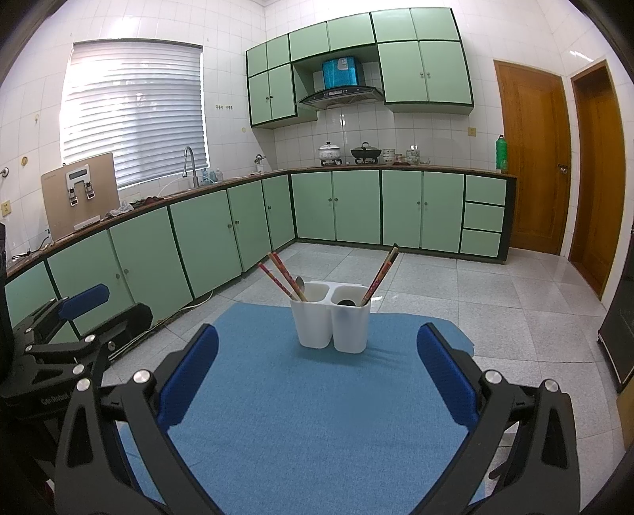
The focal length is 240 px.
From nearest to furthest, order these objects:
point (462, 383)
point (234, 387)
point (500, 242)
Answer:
point (462, 383)
point (234, 387)
point (500, 242)

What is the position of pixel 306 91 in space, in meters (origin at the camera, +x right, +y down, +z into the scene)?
(-0.127, -1.840, 2.214)

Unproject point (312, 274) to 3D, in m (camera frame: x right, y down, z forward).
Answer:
(-0.044, 0.124, 1.902)

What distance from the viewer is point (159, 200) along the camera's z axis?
1292mm

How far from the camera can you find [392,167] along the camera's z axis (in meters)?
1.87

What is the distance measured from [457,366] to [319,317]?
37.3 centimetres

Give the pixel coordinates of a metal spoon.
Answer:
[300,283]

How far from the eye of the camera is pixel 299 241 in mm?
2640

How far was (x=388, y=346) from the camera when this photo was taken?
1.520 ft

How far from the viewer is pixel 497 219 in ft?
5.18

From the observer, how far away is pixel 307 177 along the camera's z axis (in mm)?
2283

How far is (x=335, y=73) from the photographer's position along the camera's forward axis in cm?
192.3

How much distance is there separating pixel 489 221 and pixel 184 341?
2.38 metres

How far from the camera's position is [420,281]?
165.4cm

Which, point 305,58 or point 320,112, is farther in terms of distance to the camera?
point 320,112

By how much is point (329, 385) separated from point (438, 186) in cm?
184.7

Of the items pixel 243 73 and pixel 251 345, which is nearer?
pixel 251 345

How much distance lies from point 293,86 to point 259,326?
242.9 cm
